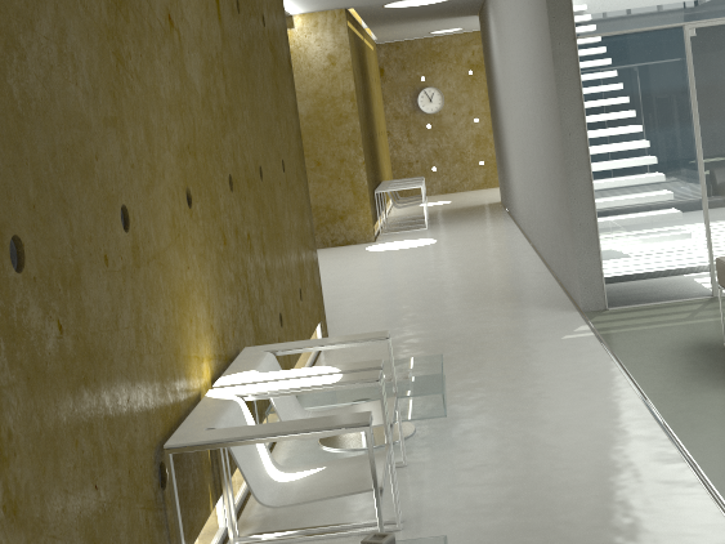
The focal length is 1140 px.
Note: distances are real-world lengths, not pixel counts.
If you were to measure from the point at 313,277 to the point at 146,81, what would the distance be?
4.48m

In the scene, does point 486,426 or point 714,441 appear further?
point 486,426

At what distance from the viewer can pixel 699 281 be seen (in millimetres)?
8799

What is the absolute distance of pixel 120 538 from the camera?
137 inches

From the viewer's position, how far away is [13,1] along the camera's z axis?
10.1 feet

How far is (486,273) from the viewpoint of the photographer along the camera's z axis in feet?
38.1

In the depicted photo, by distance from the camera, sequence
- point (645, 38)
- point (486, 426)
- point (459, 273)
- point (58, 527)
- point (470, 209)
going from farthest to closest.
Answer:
point (470, 209) > point (459, 273) > point (645, 38) > point (486, 426) > point (58, 527)

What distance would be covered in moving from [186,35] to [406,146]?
1875 centimetres

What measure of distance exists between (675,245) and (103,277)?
6.10 metres

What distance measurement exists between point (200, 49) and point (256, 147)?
54.7 inches

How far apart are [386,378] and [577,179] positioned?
336 centimetres

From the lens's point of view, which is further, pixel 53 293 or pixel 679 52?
pixel 679 52

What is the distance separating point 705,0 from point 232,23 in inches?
156

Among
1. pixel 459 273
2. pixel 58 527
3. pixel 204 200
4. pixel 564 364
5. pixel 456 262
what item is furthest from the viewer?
pixel 456 262

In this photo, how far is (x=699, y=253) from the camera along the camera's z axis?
8766 mm

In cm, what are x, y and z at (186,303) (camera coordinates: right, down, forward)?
(-71, 12, 463)

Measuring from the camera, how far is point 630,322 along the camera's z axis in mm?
8244

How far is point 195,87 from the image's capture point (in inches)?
207

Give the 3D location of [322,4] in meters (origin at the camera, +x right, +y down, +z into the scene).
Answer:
(-0.53, -3.53, 14.95)

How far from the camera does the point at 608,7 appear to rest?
28.1 ft

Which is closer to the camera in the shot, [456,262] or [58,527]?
[58,527]

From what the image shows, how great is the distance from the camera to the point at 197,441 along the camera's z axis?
156 inches

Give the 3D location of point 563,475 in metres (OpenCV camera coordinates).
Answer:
(0.90, 0.91, 5.14)
